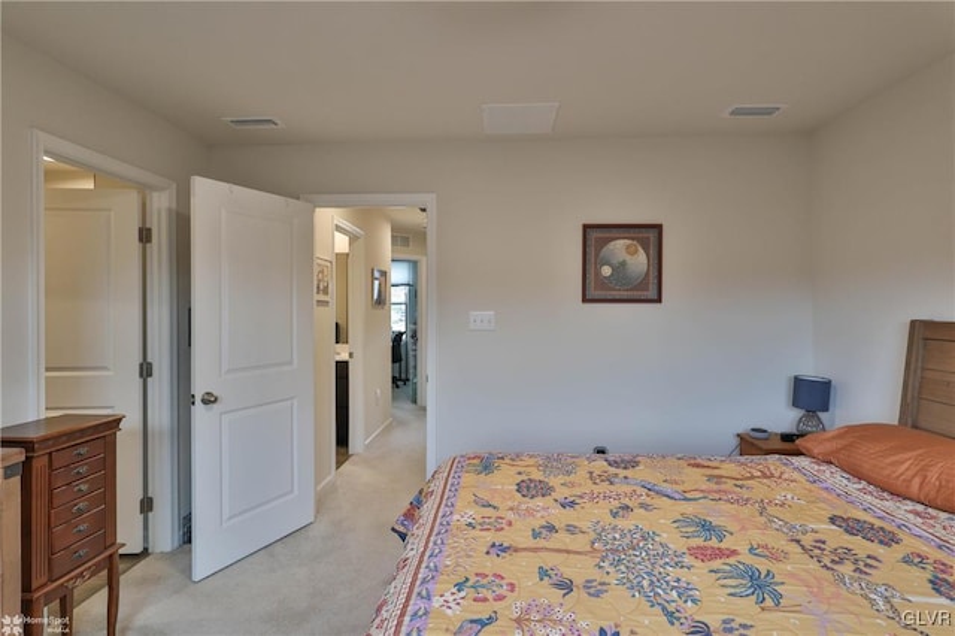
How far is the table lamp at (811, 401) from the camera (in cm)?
269.3
